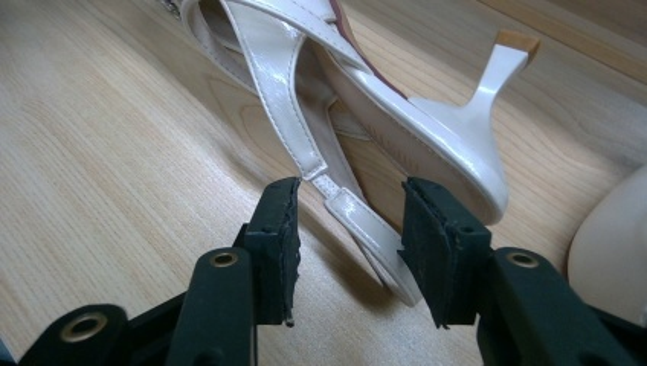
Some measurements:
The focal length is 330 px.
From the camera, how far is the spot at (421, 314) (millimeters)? 128 mm
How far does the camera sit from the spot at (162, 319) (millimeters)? 62 mm
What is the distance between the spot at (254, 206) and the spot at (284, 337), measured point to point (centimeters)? 5.4 cm
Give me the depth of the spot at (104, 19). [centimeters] 19.6 cm
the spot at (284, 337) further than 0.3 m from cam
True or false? False
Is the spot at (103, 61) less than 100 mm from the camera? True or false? False
